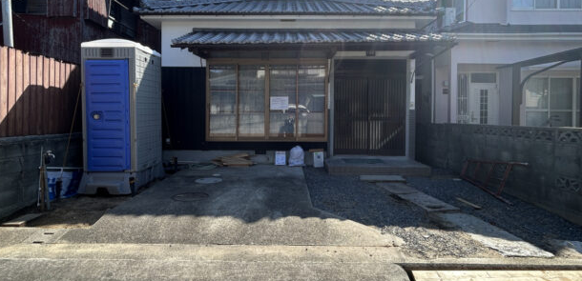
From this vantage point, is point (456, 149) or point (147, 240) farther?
point (456, 149)

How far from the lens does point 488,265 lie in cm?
385

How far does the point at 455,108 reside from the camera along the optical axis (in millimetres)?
9672

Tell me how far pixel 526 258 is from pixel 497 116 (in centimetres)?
783

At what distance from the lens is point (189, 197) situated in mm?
6028

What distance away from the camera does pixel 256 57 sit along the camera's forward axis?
8.56 meters

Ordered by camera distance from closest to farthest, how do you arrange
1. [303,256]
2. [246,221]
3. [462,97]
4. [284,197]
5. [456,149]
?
[303,256], [246,221], [284,197], [456,149], [462,97]

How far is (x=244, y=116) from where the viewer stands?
878cm

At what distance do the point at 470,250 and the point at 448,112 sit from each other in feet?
21.3

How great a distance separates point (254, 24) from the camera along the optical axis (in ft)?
29.0

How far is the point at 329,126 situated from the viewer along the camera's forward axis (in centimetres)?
886

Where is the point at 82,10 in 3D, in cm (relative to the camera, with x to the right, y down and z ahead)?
(-618, -388, 961)

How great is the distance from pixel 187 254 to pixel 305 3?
8.09 metres

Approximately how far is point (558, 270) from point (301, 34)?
661 centimetres

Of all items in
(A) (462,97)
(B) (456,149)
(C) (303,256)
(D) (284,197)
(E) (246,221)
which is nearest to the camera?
(C) (303,256)

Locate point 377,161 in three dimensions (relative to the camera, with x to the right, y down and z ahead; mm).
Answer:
(2191, 515, 8568)

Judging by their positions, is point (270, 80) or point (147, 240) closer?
point (147, 240)

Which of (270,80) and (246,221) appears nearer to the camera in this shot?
(246,221)

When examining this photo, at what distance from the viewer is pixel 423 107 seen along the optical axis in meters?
10.4

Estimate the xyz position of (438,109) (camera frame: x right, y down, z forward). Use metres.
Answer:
(4.54, -0.99, 10.32)

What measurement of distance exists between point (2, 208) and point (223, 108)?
488 cm

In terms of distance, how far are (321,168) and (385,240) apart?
13.7 ft

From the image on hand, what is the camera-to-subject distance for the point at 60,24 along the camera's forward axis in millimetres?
9597
